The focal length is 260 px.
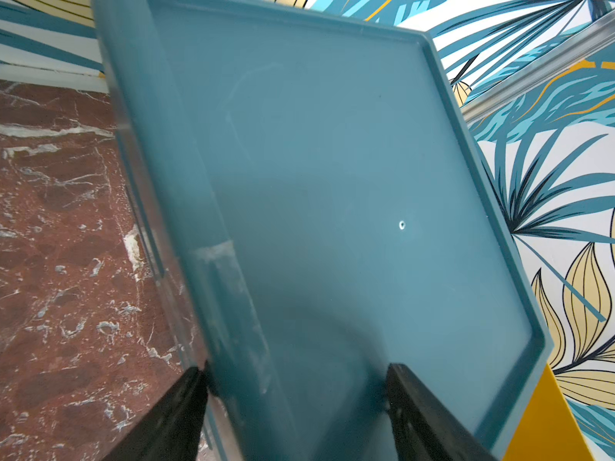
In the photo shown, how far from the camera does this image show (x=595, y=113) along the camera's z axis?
0.481 meters

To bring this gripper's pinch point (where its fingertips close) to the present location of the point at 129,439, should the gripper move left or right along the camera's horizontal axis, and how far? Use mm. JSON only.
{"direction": "left", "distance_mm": 38}

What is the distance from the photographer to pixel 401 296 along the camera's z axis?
0.372ft

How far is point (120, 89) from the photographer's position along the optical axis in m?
0.073

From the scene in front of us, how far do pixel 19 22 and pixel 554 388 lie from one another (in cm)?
49.6

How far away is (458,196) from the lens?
0.515 ft

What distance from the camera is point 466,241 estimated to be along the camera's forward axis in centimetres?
15.1

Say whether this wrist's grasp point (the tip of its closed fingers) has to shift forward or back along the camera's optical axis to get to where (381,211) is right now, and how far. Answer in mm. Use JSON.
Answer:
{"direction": "forward", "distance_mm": 25}

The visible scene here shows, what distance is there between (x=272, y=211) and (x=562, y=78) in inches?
27.37

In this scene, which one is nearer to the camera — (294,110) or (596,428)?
(294,110)

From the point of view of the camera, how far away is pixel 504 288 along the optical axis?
0.523ft

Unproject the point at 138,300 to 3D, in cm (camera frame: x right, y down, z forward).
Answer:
(-16.5, 6.4, 24.3)

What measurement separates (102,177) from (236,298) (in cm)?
26.5

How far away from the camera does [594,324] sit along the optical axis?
1.678ft

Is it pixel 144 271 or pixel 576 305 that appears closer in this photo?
pixel 144 271

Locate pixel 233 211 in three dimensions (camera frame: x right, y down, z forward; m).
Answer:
(-0.024, -0.006, 0.082)

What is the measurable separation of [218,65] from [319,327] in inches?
3.71

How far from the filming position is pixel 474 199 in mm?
166

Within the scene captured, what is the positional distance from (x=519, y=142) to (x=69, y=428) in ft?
2.663

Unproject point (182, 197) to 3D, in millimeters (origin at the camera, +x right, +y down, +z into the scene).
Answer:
(-36, -9, 71)

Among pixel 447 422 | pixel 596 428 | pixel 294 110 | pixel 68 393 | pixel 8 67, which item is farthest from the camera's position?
pixel 596 428

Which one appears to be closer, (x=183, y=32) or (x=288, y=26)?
(x=183, y=32)

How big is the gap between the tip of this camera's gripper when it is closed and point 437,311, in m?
0.073

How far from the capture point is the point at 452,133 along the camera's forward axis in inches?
6.72

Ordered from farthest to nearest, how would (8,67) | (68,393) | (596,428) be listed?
(596,428) → (8,67) → (68,393)

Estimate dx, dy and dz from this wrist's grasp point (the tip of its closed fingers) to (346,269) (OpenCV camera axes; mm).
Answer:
(20, -36, 6)

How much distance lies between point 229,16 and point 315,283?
102mm
